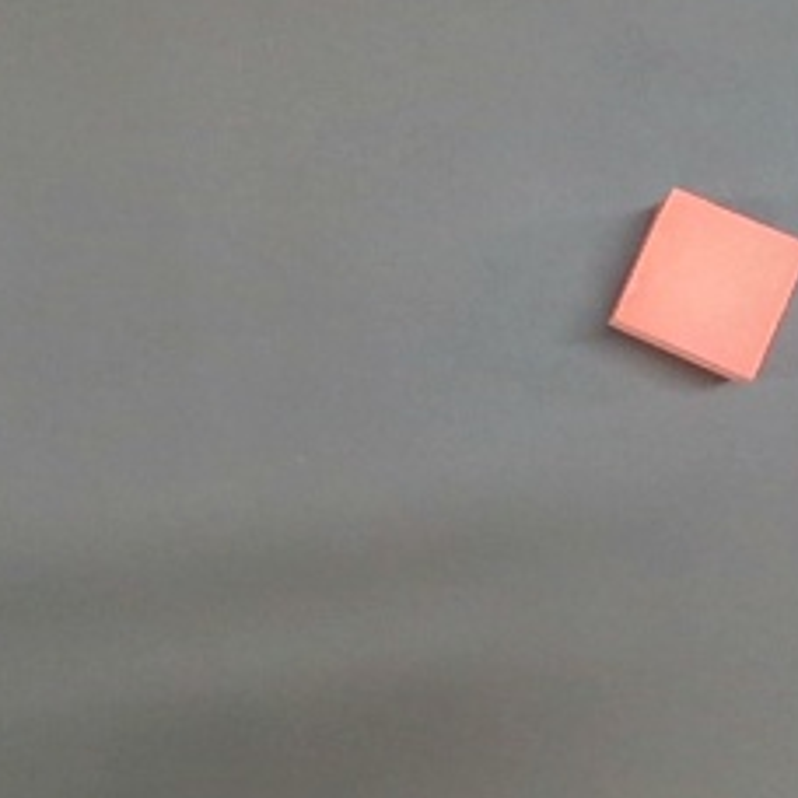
What is the distance between the camera and the small orange foam cube near column 715, row 271?
(a) 44 inches
(b) 89 inches
(c) 22 inches
Answer: c
Before the grasp: does the small orange foam cube near column 715, row 271 fit within a 1 inch grip aperture?
(a) No
(b) Yes
Answer: a
